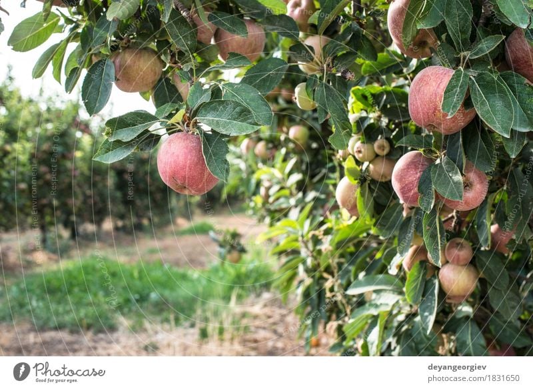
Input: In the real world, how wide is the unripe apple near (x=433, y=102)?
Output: Just about 3.1 inches.
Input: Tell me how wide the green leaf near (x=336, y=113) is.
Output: That'd be about 1.5 inches.
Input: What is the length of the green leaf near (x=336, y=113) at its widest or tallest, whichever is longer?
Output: Estimated 3.5 inches.
